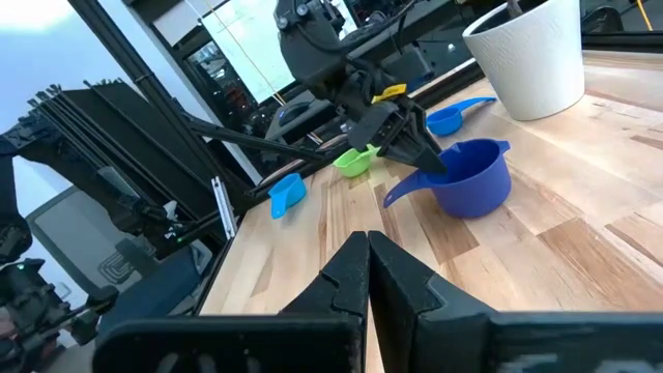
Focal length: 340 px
Operator check: the dark blue cup located at 470,190 left or right of TCP?
=> Right.
Along the approach vector, what's the offset from the TCP to the dark blue cup located at 470,190?
=> About 0.218 m.
